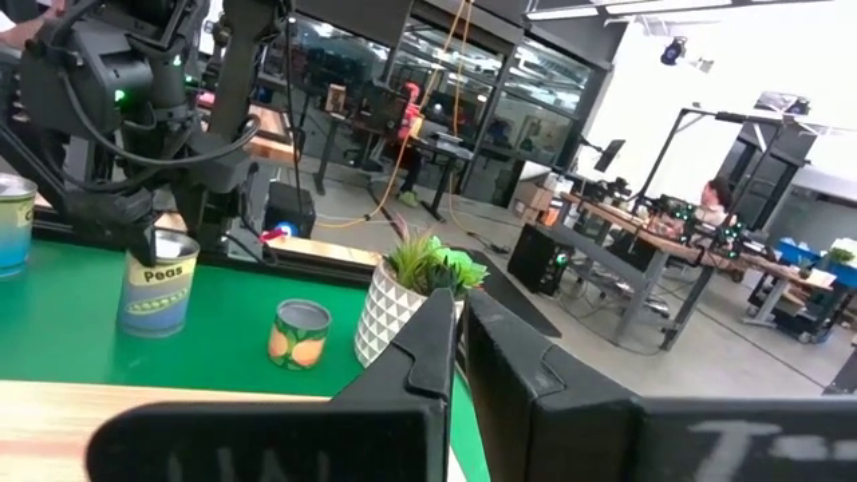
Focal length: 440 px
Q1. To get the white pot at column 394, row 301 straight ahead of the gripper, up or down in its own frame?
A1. down

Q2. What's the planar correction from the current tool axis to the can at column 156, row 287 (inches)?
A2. left 11.4 inches; down 5.8 inches

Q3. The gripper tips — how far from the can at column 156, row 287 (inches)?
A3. approx. 17.5 inches

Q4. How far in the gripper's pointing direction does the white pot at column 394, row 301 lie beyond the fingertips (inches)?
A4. approx. 13.8 inches

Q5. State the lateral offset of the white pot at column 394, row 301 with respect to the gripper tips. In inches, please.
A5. left 1.9 inches

